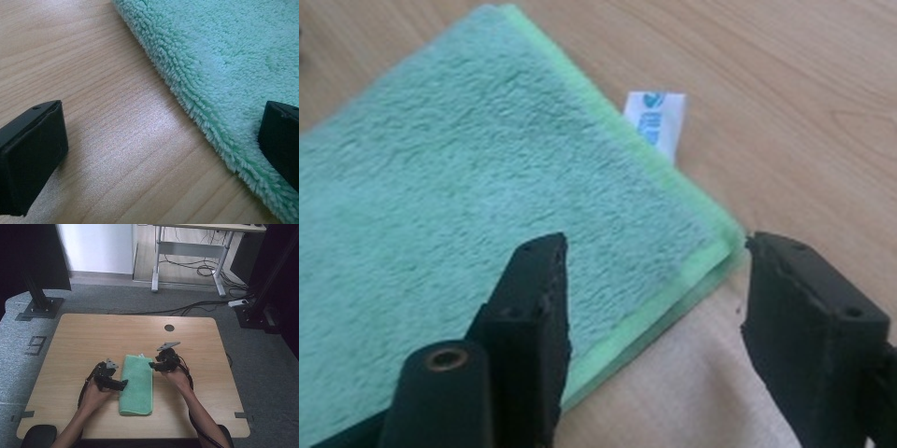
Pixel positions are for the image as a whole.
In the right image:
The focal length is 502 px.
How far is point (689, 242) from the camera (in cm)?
14.4
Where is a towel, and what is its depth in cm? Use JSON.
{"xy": [414, 224], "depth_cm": 15.2}
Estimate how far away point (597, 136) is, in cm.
15.7
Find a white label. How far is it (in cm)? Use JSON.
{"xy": [654, 123], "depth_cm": 16.4}
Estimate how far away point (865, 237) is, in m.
0.150
